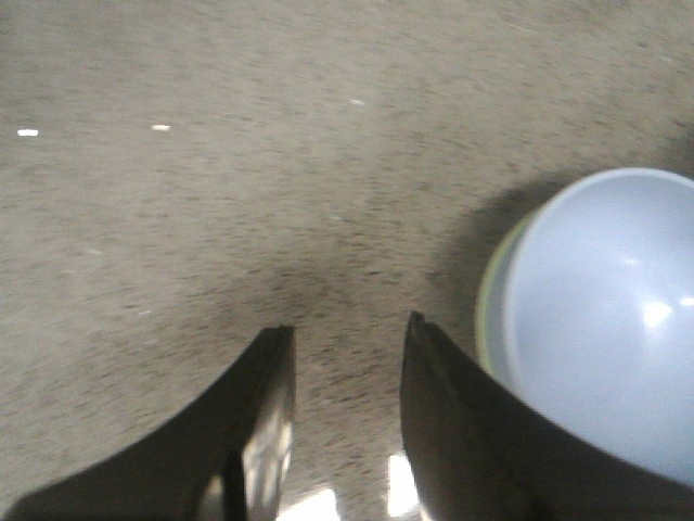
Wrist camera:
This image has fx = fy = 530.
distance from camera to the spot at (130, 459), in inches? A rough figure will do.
3 in, roughly.
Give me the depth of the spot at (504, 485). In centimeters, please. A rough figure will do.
That's 7 cm.
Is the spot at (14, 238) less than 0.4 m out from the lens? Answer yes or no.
Yes.
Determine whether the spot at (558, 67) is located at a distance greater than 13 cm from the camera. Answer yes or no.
Yes.
